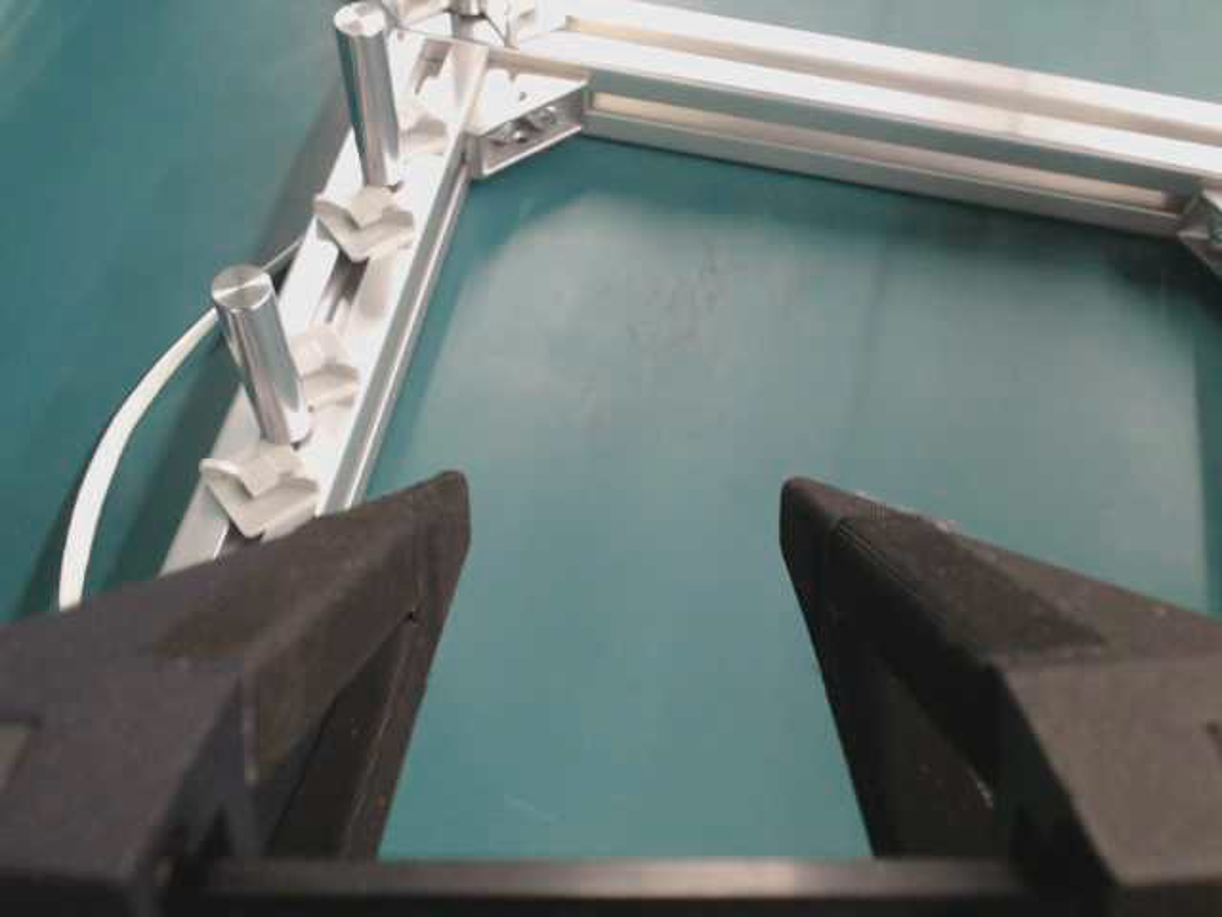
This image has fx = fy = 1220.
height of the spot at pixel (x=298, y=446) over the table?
It's 3.2cm up.
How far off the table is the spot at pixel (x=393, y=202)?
Its height is 3.5cm.
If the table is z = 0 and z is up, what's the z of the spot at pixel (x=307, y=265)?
Its height is 3.1cm.
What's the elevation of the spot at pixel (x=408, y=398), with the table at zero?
It's 0.0cm up.
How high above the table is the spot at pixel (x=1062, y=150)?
Its height is 2.9cm.
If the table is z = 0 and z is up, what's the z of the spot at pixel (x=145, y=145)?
Its height is 0.0cm.
